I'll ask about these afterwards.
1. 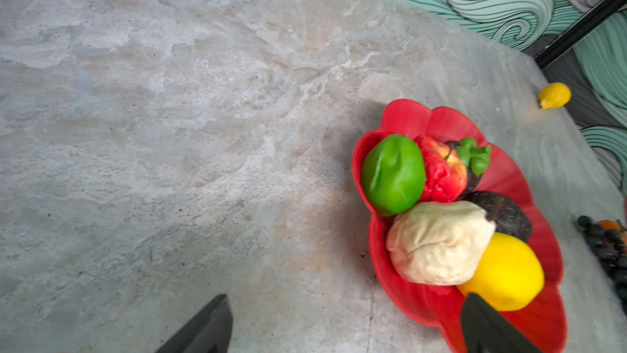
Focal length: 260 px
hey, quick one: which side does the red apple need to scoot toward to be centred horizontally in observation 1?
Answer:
left
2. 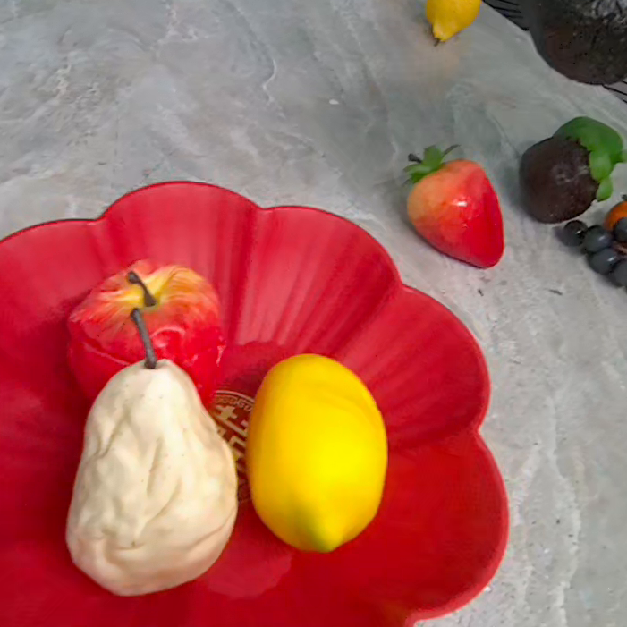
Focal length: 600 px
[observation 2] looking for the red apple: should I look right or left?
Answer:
left
